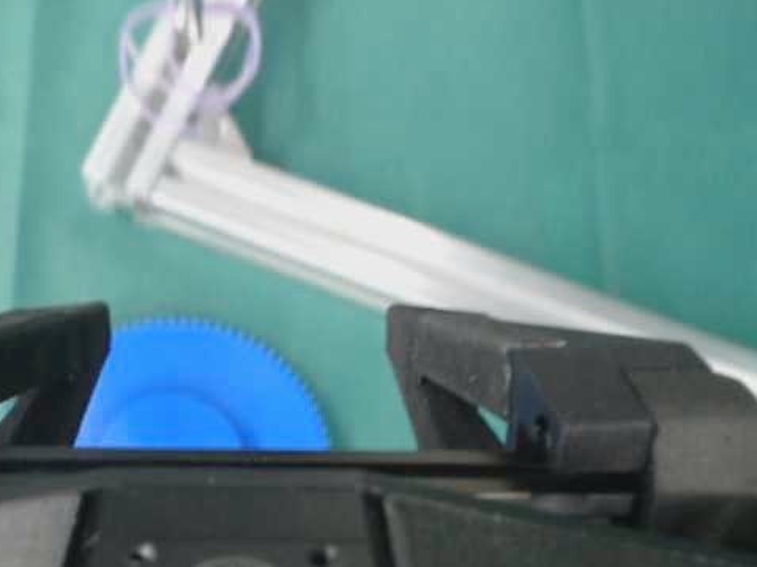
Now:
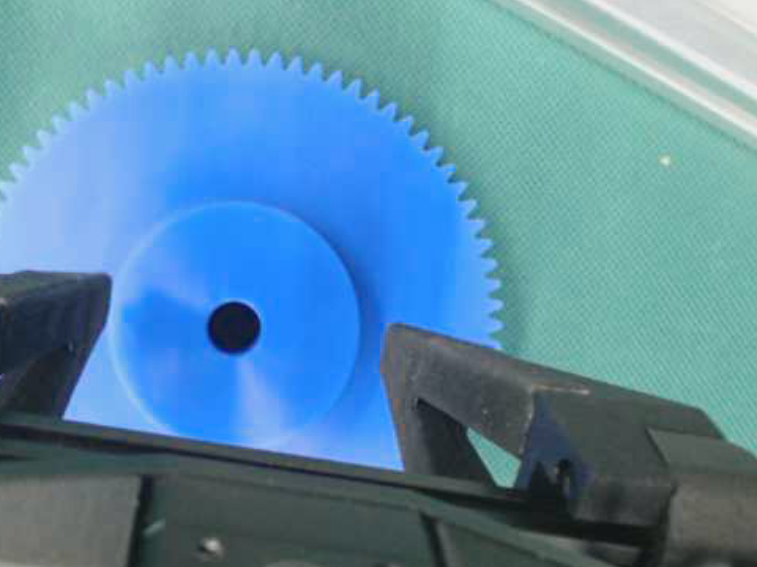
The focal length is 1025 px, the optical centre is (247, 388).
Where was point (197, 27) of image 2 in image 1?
[188, 311]
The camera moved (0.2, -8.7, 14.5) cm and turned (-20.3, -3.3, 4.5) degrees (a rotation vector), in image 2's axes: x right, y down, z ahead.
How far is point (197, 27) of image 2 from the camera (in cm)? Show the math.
Match in image 1: (188, 311)
Lens distortion: small
Without the rotation = (188, 311) rotated by (20.3, 3.3, -4.5) degrees = (223, -77)
Shift in y = -77 − 27 = -104 px
Pixels from centre = -77 − 388 = -465 px
Depth = (focal length × move down − pixels from centre × move ahead) ÷ shift = (1025 × (-8.7) − (-465) × 14.5) ÷ (-104) = (-8917.5 − (-6742.5)) ÷ (-104) = -2175 ÷ (-104) = 20.9 cm
